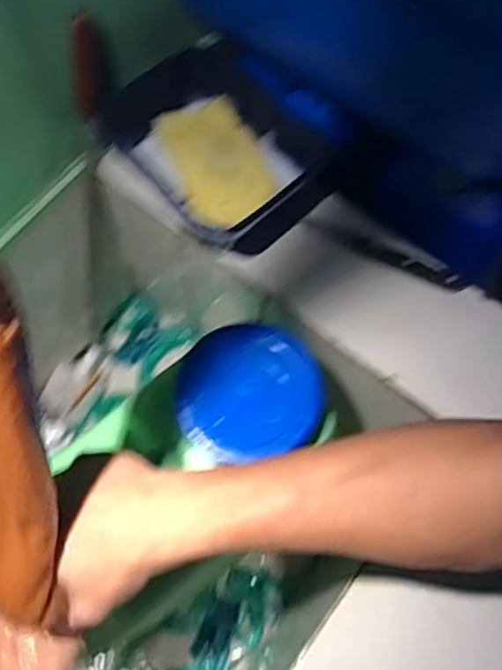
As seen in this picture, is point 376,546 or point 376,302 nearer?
point 376,546

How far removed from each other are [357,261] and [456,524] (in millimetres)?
354

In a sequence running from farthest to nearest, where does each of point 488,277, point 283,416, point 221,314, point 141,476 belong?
point 221,314 > point 488,277 > point 283,416 > point 141,476

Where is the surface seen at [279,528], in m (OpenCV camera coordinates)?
(0.015, 0.105, 0.353)

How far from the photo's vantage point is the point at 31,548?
33.9cm

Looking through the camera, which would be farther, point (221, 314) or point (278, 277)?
point (221, 314)

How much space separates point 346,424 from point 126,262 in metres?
0.407

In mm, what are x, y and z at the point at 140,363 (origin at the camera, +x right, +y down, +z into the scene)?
(-172, 43, 974)

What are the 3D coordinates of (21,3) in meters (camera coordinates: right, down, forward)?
(-0.186, -0.269, 0.491)

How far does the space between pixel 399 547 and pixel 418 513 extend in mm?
22

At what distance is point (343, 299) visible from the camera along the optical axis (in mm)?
634

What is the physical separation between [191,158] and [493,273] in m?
0.409

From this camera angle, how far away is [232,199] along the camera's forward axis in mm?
647

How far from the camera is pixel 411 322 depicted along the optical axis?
0.626 m

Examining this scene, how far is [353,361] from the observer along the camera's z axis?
622 mm

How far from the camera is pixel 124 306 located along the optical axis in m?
1.004

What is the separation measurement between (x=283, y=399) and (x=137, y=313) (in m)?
0.519

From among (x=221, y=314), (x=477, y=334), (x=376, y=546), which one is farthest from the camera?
(x=221, y=314)

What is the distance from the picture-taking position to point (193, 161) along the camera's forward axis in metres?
0.655

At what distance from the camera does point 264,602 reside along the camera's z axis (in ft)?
2.835

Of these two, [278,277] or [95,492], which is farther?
[278,277]

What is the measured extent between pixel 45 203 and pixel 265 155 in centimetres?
23.8

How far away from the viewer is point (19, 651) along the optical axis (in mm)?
413
